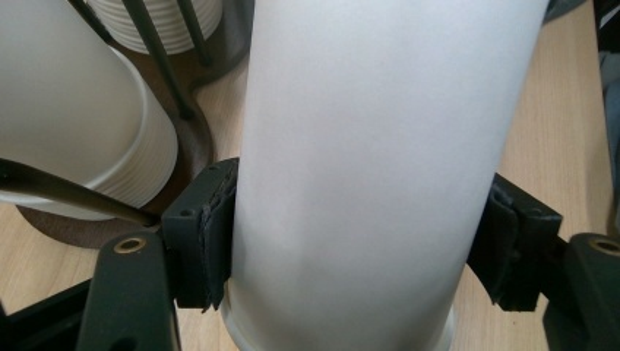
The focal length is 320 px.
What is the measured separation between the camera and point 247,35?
211 mm

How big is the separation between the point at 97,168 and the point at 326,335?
106 mm

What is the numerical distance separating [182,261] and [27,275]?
0.519 feet

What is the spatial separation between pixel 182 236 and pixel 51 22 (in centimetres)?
7.5

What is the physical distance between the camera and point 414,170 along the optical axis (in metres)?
0.054

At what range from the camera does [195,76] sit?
0.197 metres

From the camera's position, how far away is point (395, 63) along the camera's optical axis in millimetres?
48

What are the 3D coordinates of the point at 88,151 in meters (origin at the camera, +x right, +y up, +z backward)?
(-0.079, 0.009, -0.113)

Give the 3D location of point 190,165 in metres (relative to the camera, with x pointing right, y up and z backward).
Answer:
(-0.068, 0.006, -0.182)

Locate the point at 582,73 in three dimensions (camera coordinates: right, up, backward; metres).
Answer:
(0.216, 0.081, -0.249)

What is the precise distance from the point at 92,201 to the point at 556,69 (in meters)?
0.316

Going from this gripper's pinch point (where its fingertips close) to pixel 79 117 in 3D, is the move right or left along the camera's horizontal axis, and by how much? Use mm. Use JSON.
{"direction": "left", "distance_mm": 85}

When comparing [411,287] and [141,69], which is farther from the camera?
[141,69]

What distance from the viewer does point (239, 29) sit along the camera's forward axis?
0.690ft

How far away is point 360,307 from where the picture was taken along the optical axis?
6.6cm

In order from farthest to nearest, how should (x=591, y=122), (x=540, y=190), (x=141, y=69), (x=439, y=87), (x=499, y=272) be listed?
(x=591, y=122) > (x=540, y=190) > (x=141, y=69) > (x=499, y=272) > (x=439, y=87)

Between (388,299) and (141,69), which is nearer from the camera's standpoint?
(388,299)

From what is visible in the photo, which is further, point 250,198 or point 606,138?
point 606,138

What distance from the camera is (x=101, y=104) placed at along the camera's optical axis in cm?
11.1

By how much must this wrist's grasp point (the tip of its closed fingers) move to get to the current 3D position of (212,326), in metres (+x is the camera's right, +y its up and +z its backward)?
(-0.062, -0.074, -0.056)

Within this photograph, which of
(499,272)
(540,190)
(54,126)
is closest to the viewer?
(499,272)

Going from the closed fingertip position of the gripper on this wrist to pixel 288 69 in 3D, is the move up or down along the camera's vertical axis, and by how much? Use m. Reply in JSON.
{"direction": "up", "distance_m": 0.026}

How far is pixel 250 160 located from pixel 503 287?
0.063 m

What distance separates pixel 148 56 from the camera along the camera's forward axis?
0.643 feet

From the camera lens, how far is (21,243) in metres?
0.170

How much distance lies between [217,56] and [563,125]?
0.830 feet

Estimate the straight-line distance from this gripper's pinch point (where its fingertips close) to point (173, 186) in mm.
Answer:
107
